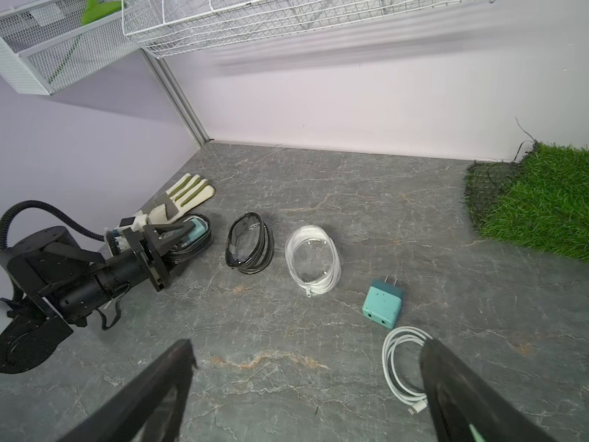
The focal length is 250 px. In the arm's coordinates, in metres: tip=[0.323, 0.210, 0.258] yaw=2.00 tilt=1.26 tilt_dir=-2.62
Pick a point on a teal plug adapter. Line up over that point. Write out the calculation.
Teal plug adapter: at (382, 302)
Spot straight below the gripper: (366, 434)
Error right in the picture ≈ 0.043 m
Error up in the picture ≈ 0.120 m
Picture right, in the arm's axes = (cos(yaw), sin(yaw)) = (cos(2.00), sin(2.00)) = (-0.416, 0.909)
Picture up, in the arm's axes = (-sin(yaw), cos(yaw)) = (-0.909, -0.416)
Move = error right * picture right + error up * picture up = 0.043 * (-0.416, 0.909) + 0.120 * (-0.909, -0.416) = (-0.127, -0.011) m
Goal = tip + move = (0.323, 0.210) + (-0.127, -0.011) = (0.196, 0.199) m
Length of the move = sqrt((-0.127)^2 + (-0.011)^2) = 0.127 m
Lined up before moving (within 0.02 m)? 0.127 >= 0.02, so no
